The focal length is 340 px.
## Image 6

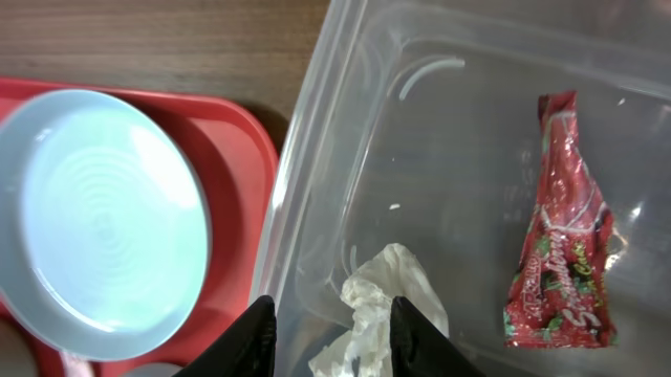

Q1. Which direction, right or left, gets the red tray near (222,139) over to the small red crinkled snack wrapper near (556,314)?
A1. Right

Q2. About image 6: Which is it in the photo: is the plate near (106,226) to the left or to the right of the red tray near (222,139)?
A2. Left

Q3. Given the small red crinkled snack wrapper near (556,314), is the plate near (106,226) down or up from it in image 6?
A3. Up

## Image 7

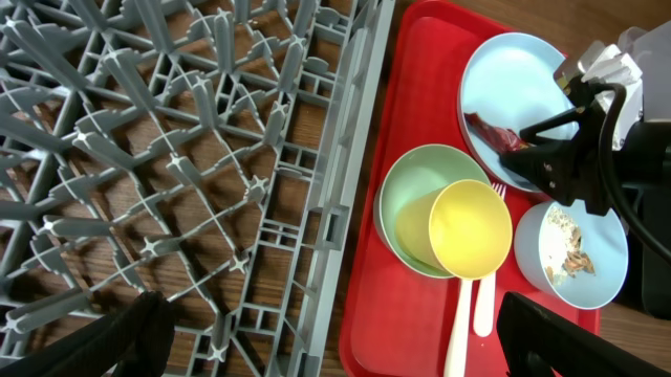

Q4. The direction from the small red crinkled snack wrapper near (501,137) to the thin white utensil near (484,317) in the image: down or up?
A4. Down

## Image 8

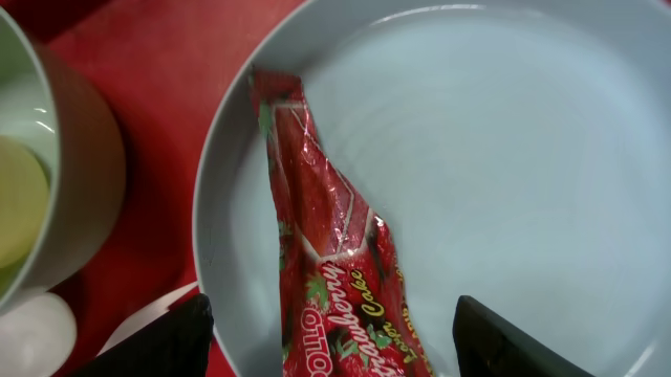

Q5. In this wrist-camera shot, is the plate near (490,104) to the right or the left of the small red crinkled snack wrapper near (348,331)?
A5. Right

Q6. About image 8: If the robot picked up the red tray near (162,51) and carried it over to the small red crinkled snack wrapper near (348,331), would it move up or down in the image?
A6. Down

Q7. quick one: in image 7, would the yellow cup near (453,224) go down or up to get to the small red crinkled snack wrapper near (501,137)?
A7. Up

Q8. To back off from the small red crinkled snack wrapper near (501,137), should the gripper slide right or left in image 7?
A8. Left

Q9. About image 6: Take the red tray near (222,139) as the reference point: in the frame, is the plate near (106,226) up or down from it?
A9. Down

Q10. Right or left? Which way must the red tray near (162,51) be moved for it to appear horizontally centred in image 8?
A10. Right

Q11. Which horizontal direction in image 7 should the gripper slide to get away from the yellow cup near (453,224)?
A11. Left

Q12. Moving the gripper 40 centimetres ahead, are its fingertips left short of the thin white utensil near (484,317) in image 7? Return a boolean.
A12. False

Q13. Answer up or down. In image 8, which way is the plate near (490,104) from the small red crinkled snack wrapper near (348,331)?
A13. Up

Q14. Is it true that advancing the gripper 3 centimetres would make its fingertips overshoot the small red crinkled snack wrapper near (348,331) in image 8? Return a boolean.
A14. True

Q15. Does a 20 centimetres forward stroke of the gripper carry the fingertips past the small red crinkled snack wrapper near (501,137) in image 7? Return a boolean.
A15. False

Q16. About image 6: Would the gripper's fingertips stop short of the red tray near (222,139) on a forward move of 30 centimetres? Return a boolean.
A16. False

